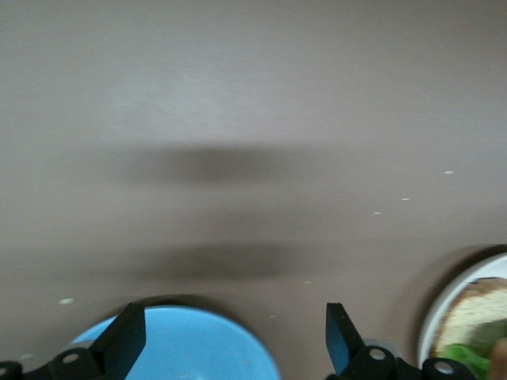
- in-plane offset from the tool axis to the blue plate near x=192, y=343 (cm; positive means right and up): -4.6, -8.1
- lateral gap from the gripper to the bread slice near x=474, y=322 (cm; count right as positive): +21.7
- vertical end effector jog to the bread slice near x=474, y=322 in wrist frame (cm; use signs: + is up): -7.1
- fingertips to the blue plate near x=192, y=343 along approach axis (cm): 10.1
